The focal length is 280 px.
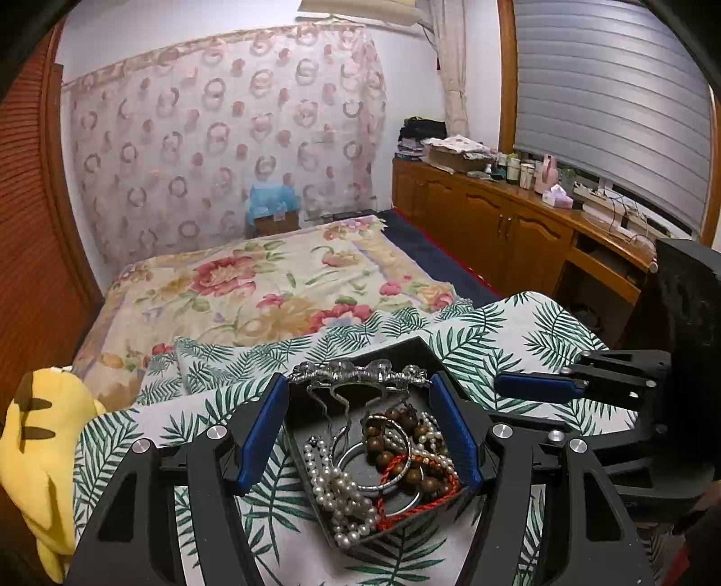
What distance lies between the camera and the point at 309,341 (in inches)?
26.57

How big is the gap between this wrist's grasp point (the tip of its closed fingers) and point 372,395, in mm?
108

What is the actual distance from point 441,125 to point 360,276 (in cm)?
158.9

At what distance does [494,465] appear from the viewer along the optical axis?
63 millimetres

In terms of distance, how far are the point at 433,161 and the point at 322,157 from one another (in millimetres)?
777

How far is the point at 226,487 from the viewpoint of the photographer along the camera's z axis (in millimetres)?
57

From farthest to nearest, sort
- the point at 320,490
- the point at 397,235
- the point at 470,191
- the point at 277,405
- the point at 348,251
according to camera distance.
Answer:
the point at 470,191, the point at 397,235, the point at 348,251, the point at 320,490, the point at 277,405

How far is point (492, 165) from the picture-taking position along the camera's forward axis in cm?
145.7

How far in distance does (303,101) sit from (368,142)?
1.913ft

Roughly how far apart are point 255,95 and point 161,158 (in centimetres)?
73.7

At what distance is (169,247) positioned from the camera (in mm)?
1599

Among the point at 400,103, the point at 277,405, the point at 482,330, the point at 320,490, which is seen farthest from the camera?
the point at 400,103

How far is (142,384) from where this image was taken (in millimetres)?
515

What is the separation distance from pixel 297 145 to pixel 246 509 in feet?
6.566

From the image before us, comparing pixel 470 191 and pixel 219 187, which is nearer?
pixel 470 191

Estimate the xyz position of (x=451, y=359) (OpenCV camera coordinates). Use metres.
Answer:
(0.098, 0.056, 0.283)

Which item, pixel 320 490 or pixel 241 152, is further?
pixel 241 152

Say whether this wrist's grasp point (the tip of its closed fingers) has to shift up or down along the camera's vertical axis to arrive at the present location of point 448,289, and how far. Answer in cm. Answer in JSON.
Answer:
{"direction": "up", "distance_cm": 9.1}

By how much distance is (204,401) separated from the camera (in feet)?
0.756

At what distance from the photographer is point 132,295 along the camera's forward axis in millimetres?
805

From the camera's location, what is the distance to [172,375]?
0.550m

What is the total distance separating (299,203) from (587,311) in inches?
79.26

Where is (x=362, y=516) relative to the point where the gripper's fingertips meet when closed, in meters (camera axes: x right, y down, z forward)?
(0.001, 0.100, 0.010)

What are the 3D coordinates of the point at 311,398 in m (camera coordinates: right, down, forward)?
(-0.038, 0.071, 0.205)

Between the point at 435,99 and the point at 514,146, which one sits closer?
the point at 514,146

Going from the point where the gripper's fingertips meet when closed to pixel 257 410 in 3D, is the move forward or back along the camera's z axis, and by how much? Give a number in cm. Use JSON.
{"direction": "back", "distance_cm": 4.1}

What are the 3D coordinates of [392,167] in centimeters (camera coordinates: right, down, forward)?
(26.3, -112.3, 203.6)
